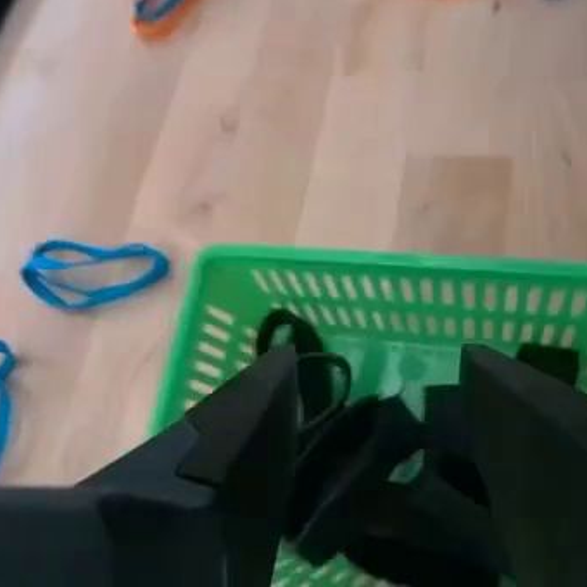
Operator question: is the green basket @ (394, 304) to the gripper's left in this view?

no

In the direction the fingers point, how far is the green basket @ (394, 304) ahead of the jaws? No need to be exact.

9 centimeters.

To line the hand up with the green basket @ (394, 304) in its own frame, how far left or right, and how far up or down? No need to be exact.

1 centimeter right, 2 centimeters down.

